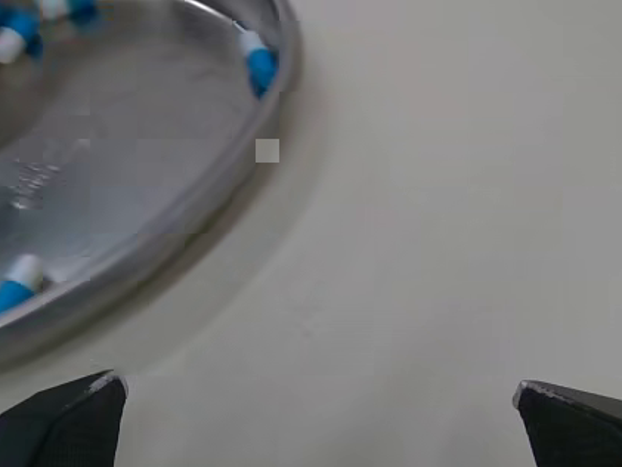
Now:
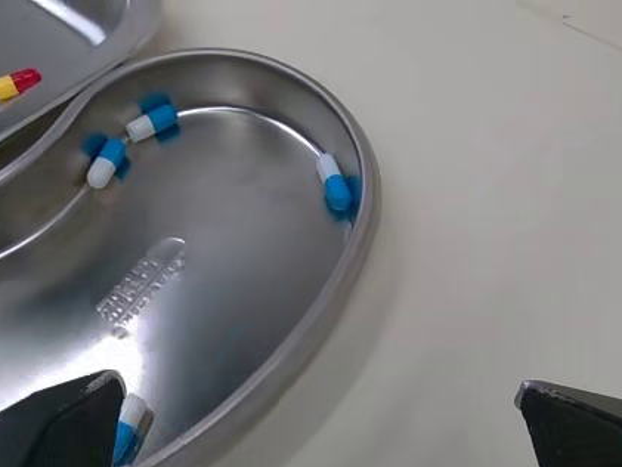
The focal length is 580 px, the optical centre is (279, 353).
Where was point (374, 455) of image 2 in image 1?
[294, 329]
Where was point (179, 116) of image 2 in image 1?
[98, 0]
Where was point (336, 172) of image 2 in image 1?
[260, 46]
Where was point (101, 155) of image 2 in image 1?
[6, 25]
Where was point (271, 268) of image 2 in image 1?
[190, 146]
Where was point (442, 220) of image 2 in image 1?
[373, 108]
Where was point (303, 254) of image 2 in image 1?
[225, 134]
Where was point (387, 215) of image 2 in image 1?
[316, 101]
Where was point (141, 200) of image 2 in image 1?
[52, 80]
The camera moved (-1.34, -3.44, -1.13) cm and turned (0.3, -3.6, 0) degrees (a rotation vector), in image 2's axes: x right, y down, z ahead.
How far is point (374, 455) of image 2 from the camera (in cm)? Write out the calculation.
In image 1: (294, 329)
Lens distortion: small
Corrected for the turn = (294, 329) rotated by (-0.3, 3.6, 0) degrees = (331, 332)
Shift in y = 332 - 455 = -123 px
Pixels from centre = 332 - 353 = -21 px
Depth = (focal length * move down - pixels from centre * move ahead) / shift = (580 * (-3.44) - (-21) * (-1.13)) / (-123) = (-1995.2 - 23.73) / (-123) = -2018.93 / (-123) = 16.4 cm
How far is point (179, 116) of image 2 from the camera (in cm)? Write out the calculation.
In image 1: (98, 0)
Lens distortion: small
Corrected for the turn = (98, 0) rotated by (-0.3, 3.6, 0) degrees = (138, 10)
Shift in y = 10 - 116 = -106 px
Pixels from centre = 10 - 353 = -343 px
Depth = (focal length * move down - pixels from centre * move ahead) / shift = (580 * (-3.44) - (-343) * (-1.13)) / (-106) = (-1995.2 - 387.59) / (-106) = -2382.79 / (-106) = 22.5 cm
